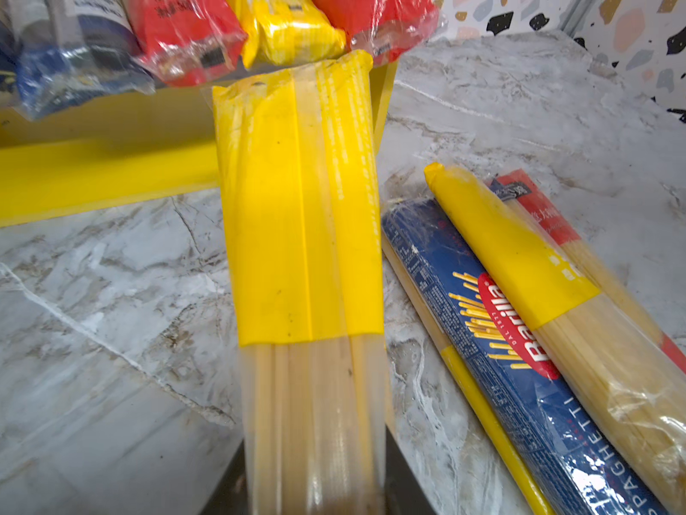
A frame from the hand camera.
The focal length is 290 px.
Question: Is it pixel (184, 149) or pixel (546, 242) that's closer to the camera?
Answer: pixel (546, 242)

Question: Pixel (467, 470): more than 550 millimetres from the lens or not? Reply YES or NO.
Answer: NO

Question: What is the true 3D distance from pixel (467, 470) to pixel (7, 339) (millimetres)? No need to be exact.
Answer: 409 millimetres

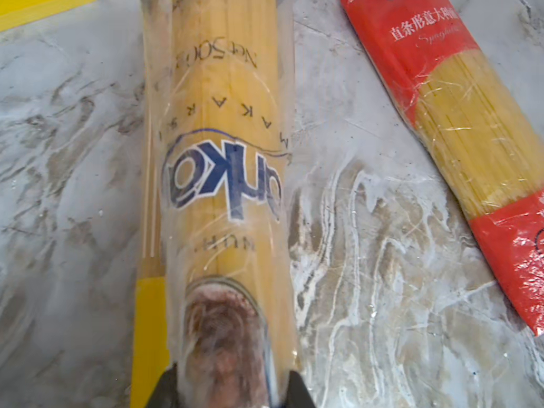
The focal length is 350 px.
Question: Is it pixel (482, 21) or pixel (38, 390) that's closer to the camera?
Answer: pixel (38, 390)

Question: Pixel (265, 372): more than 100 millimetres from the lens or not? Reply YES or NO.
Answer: NO

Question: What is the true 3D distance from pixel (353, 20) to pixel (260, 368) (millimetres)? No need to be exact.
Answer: 303 millimetres

